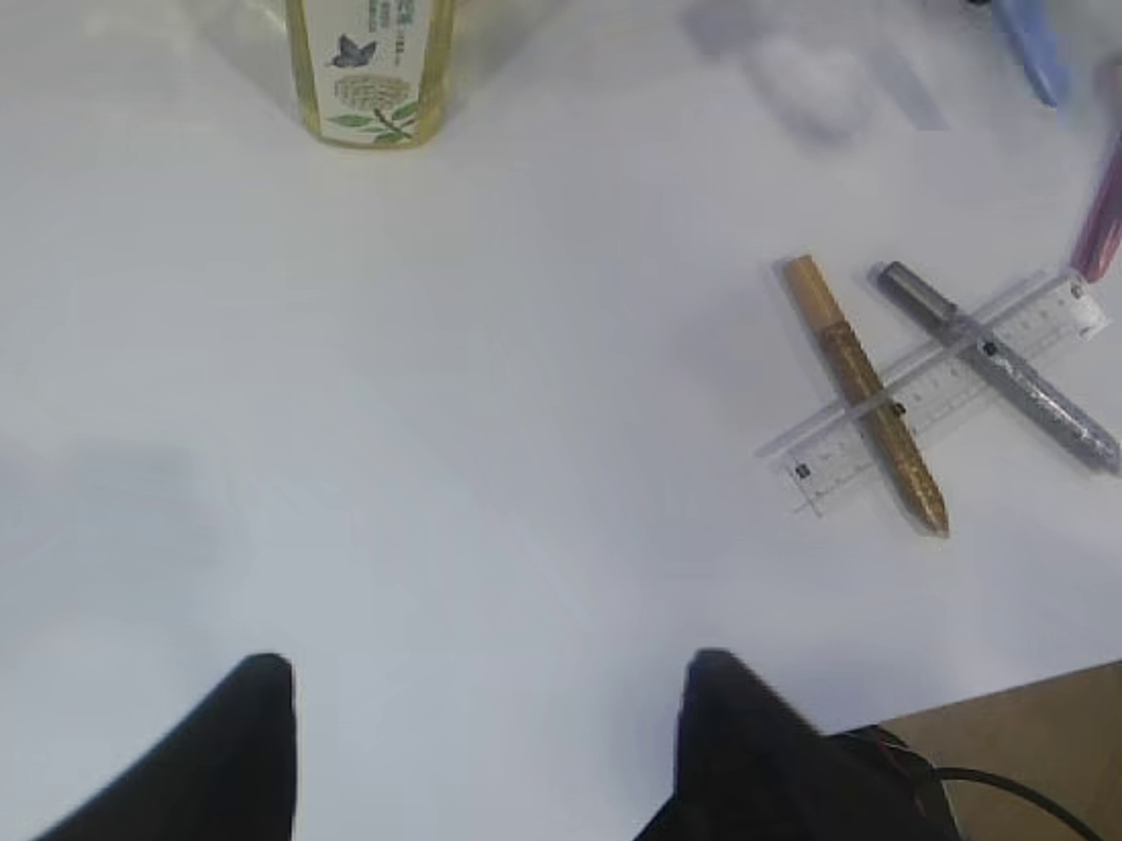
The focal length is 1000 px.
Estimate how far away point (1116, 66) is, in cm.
46.9
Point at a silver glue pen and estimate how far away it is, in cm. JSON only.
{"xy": [996, 366], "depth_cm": 42.6}
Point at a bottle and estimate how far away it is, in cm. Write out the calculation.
Location: (372, 60)
Opposite edges: (294, 74), (445, 74)
Span in pixels = 445 - 294 = 151 px
Physical span ~ 5.7 cm
Distance from the camera = focal length * physical span / span in pixels = 1000 * 5.7 / 151 = 37.7 cm
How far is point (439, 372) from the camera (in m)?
0.410
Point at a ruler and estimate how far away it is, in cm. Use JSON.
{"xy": [1051, 317], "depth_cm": 43.6}
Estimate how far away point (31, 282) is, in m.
0.400
